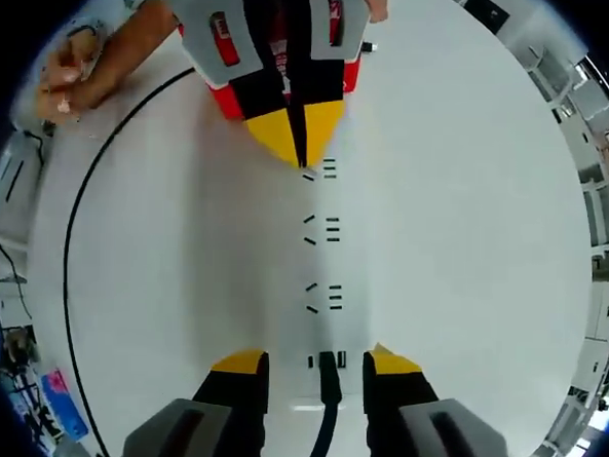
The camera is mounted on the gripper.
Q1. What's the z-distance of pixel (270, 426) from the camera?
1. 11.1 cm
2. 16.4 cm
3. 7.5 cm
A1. 1.

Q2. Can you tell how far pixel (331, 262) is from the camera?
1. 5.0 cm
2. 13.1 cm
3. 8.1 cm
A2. 2.

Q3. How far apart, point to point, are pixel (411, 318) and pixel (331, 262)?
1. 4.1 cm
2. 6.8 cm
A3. 2.

